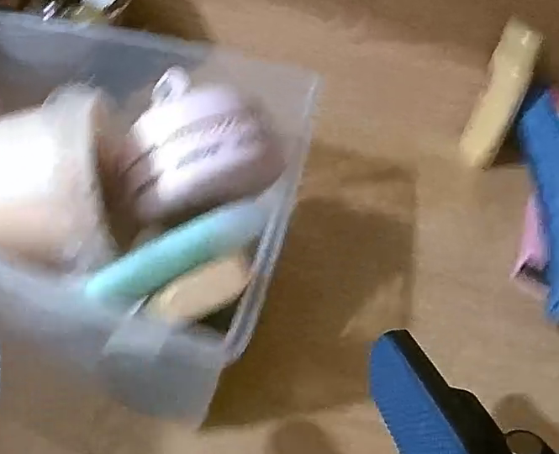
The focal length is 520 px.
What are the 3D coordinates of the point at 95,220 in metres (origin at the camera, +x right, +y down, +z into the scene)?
(-0.057, -0.002, 0.153)

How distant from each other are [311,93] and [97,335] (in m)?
0.145

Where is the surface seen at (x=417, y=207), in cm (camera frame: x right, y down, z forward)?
(8.3, -1.1, 30.5)

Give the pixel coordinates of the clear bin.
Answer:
(173, 382)

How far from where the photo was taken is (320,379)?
0.707 feet

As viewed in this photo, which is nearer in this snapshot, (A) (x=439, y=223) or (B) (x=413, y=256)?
(B) (x=413, y=256)

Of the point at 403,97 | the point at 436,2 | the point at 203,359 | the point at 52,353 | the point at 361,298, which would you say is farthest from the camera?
the point at 403,97

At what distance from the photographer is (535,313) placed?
261 millimetres

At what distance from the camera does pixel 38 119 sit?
157mm

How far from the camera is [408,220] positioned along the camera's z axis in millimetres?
296

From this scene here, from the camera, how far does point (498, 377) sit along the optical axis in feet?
0.754

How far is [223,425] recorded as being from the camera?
7.61 inches

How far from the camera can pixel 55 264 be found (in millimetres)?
156

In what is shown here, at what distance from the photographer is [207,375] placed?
0.151 m

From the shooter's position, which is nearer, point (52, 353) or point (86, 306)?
point (86, 306)

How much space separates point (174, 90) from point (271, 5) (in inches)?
7.55

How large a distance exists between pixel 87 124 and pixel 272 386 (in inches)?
5.02

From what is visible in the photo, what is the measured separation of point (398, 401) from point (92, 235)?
4.11 inches
